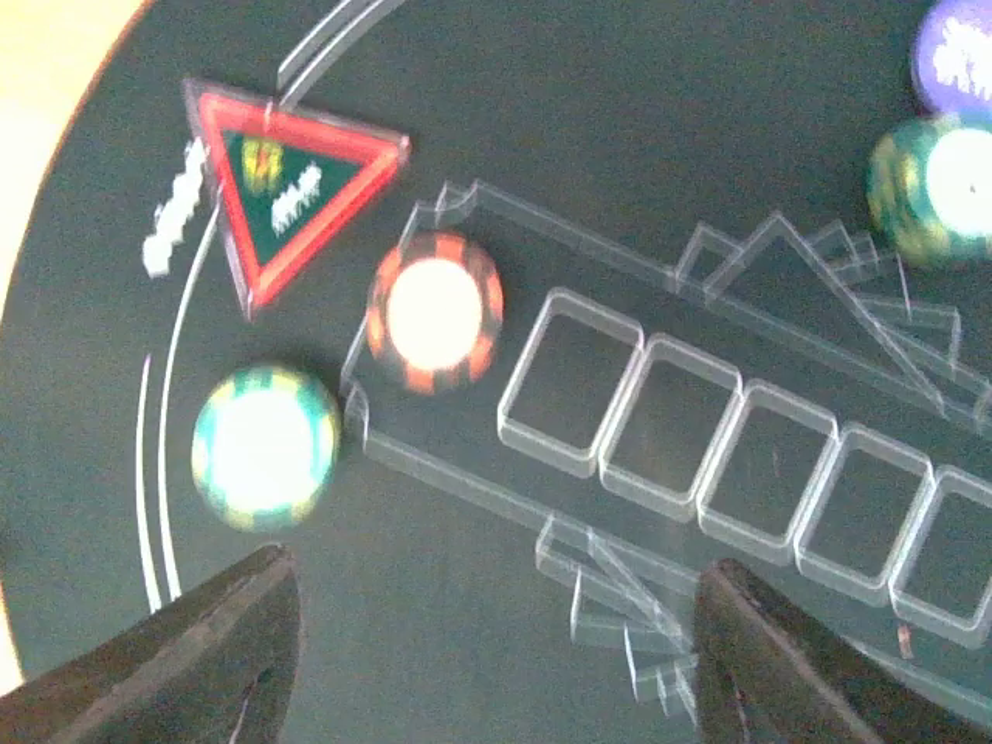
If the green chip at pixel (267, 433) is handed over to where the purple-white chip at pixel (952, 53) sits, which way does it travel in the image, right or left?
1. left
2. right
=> 2
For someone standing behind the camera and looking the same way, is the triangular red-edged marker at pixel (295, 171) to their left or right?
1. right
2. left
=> 2
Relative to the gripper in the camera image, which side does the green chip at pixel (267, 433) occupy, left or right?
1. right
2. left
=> 2
